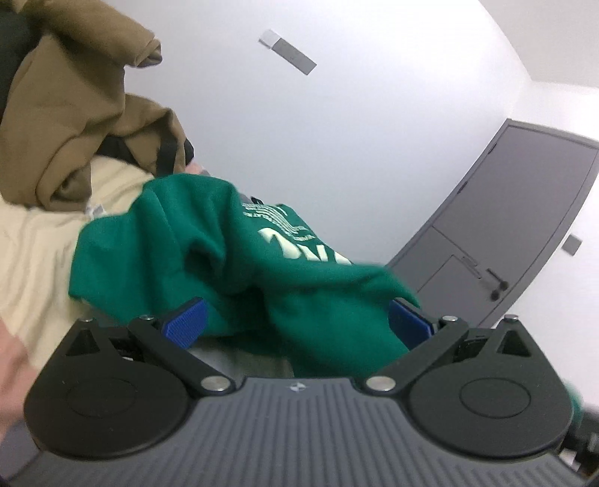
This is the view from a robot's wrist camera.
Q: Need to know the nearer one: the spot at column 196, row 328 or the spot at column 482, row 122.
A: spot at column 196, row 328
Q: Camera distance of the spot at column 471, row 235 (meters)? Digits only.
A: 1.46
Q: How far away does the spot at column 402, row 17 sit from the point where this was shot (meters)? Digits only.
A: 1.22
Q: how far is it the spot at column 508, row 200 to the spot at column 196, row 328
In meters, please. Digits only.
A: 1.77
